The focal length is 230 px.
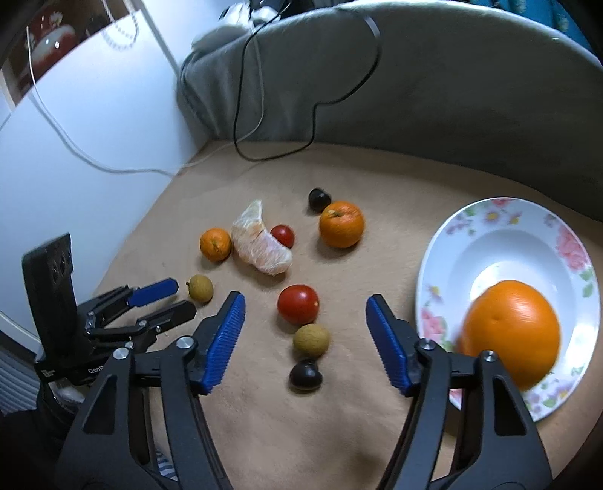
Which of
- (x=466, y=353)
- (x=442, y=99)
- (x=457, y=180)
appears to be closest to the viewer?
(x=466, y=353)

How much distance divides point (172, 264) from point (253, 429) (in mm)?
227

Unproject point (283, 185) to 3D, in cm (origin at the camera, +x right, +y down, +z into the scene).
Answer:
(-2.5, -6.8, 29.1)

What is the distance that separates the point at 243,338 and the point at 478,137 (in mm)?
309

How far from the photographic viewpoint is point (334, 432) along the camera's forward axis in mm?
118

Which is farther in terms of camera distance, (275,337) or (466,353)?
(275,337)

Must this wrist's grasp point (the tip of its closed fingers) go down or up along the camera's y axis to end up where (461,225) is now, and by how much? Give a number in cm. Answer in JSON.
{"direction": "up", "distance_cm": 4.7}

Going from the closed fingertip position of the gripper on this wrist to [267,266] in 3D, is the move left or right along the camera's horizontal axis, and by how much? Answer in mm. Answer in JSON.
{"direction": "left", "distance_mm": 33}

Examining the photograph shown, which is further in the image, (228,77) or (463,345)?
(228,77)

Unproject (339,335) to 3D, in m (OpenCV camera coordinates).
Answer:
(0.027, 0.074, 0.165)

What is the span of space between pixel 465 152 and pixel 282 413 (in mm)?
309

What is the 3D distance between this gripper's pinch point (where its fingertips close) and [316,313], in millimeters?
48

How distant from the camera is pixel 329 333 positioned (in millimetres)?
169

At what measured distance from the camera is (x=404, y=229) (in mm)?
201

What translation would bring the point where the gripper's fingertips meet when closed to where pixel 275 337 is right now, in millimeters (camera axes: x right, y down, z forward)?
(-24, 46, 50)

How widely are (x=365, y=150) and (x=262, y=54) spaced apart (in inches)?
7.60

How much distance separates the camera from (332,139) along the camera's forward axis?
308mm

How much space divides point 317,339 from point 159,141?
455 millimetres

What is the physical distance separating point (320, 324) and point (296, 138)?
286 mm

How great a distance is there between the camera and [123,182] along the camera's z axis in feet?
1.09

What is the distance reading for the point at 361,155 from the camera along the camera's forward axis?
28.0cm

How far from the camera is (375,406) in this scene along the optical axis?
0.403 ft

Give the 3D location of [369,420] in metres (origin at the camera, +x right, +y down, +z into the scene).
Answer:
(0.045, 0.124, 0.117)

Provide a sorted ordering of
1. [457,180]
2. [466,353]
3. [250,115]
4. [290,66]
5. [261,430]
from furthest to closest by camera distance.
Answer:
[250,115] → [290,66] → [457,180] → [261,430] → [466,353]

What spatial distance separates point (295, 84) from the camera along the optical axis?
10.11 inches

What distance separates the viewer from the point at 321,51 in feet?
0.65

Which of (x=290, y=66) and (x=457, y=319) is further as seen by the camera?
(x=290, y=66)
